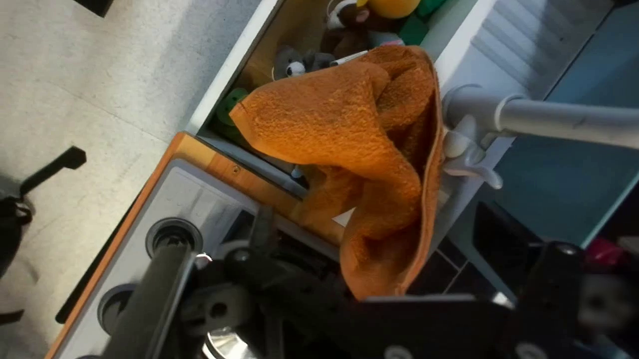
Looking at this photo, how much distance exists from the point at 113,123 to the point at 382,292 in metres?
0.744

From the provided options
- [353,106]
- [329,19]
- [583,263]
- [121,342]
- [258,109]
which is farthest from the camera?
[329,19]

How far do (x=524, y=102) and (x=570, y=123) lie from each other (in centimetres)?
4.3

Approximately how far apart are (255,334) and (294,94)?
18.5 cm

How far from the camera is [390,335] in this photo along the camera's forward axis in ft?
0.239

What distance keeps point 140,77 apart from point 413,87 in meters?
0.675

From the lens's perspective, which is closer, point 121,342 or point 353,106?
point 121,342

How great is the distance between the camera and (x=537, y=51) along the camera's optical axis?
0.323 m

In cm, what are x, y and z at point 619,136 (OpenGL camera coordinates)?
(14.9, 2.2, -18.3)

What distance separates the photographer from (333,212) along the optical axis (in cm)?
29.4

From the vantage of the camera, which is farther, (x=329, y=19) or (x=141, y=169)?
(x=141, y=169)

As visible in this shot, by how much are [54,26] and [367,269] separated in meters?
0.828

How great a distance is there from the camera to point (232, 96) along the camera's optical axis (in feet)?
1.138

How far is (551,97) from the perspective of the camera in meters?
0.322

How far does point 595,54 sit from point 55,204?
0.945 metres

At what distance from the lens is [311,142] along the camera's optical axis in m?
0.238

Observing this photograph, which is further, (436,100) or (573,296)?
(436,100)

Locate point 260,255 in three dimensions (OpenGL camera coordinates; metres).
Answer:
(-0.019, -0.024, -0.116)

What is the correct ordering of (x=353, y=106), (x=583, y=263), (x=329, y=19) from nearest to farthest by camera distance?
1. (x=583, y=263)
2. (x=353, y=106)
3. (x=329, y=19)

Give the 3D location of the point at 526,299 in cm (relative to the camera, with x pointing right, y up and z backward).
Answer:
(4.8, -2.8, -8.6)

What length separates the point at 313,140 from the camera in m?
0.236

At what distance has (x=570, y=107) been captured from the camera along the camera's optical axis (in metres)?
0.212

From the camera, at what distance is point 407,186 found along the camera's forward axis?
225 mm
